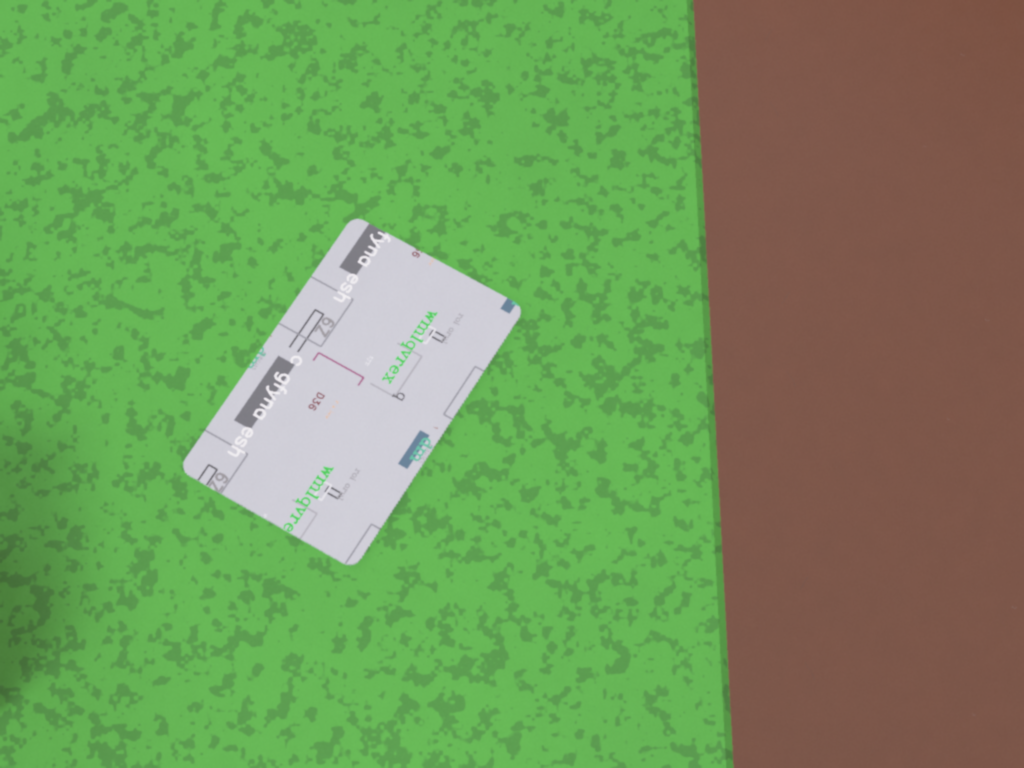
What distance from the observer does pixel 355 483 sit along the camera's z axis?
78.5 centimetres

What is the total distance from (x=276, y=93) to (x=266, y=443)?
10.5 centimetres

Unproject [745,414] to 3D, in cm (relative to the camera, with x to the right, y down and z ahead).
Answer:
(13.0, 1.7, 167.8)

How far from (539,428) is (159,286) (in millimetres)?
110

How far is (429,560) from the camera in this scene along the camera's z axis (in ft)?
2.55

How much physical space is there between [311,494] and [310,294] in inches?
2.26

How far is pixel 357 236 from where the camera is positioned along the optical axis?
813mm

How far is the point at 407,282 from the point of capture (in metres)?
0.81

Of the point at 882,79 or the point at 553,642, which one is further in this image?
the point at 882,79

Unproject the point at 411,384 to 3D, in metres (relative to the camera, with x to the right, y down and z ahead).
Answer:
(-0.027, 0.000, 0.796)

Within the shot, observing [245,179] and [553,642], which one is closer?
[553,642]

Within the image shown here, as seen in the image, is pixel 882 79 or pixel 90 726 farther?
pixel 882 79

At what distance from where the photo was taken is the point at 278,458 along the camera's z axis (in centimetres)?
78.8

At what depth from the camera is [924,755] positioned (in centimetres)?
160.0

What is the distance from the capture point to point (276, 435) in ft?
2.59

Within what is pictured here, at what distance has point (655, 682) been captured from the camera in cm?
76.4

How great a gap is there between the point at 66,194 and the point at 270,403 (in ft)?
0.28

